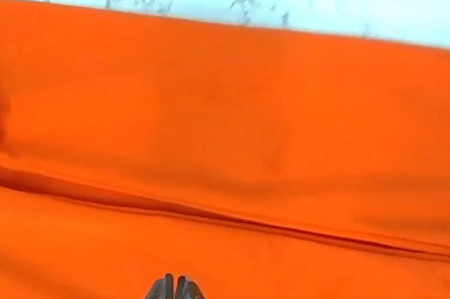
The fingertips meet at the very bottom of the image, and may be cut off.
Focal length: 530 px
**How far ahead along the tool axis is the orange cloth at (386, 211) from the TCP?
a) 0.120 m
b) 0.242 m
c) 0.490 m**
a)

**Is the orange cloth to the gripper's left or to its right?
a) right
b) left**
a)

